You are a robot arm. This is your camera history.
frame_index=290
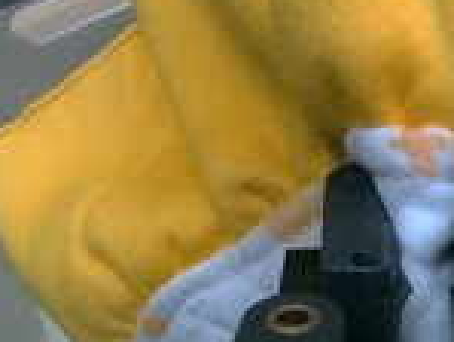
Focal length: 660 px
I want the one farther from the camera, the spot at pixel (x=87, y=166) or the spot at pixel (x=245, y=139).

The spot at pixel (x=87, y=166) sits farther back.

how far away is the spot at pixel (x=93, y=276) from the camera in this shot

Around 15.5 centimeters.

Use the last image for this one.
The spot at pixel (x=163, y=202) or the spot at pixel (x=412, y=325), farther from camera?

Farther: the spot at pixel (x=163, y=202)

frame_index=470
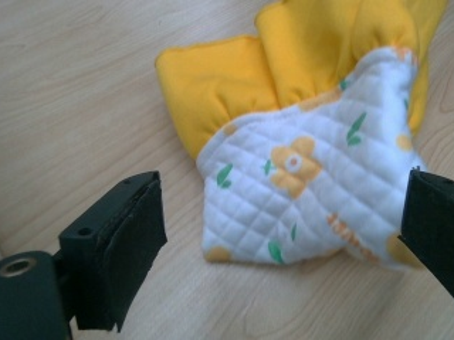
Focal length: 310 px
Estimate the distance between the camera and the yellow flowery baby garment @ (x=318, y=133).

It's 15.2 centimeters away.

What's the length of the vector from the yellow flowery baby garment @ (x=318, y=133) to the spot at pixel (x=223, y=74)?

Straight line: 7.1 centimeters.

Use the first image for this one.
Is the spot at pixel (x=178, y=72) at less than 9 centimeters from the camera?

no

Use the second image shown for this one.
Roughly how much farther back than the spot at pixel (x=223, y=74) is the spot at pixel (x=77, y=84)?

I'd say 5.7 centimeters.

